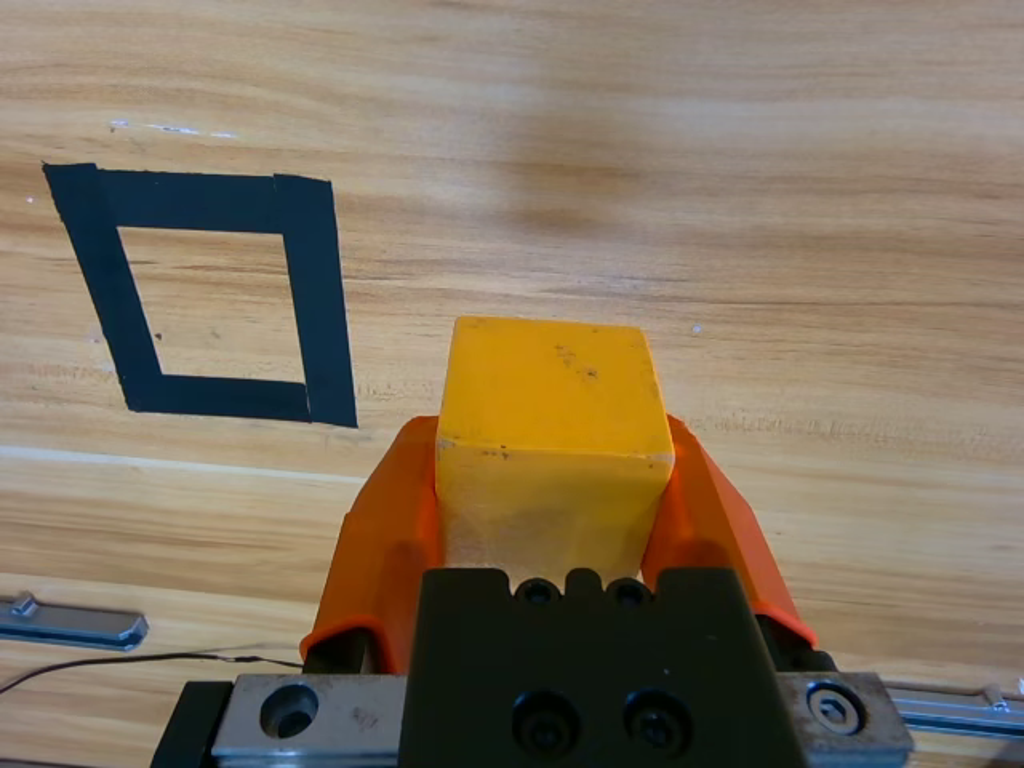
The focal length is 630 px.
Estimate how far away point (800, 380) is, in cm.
23.5
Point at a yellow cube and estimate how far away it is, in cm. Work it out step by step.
Location: (556, 455)
Edge pixels: (436, 446), (673, 460)
Apparent span = sqrt((673 - 436)^2 + (460 - 446)^2) = 237 px
Real span ≈ 4.2 cm
Depth = focal length * real span / apparent span = 630 * 4.2 / 237 = 11.2 cm
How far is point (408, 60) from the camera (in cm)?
18.8
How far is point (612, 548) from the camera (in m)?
0.127
